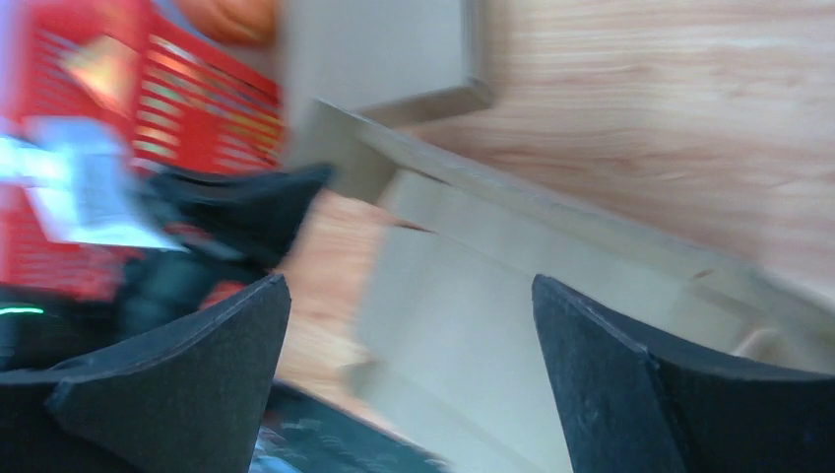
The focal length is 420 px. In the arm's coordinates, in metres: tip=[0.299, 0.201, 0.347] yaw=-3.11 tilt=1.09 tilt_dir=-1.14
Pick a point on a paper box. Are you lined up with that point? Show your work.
Paper box: pixel (453, 381)
Where the gripper would land if it went straight down: (614, 273)
Error right in the picture ≈ -0.183 m
Error up in the picture ≈ -0.129 m
Picture right, in the arm's axes = (cos(yaw), sin(yaw)) = (cos(-3.11), sin(-3.11)) = (-1.000, -0.032)
Picture up, in the arm's axes = (-sin(yaw), cos(yaw)) = (0.032, -1.000)
Move = error right × picture right + error up × picture up = -0.183 × (-1.000, -0.032) + (-0.129) × (0.032, -1.000) = (0.179, 0.135) m
New position = tip + move = (0.299, 0.201) + (0.179, 0.135) = (0.478, 0.336) m
Length of the move = √(0.179² + 0.135²) = 0.224 m
Lined up (within 0.02 m)? 0.224 ≥ 0.02, so no
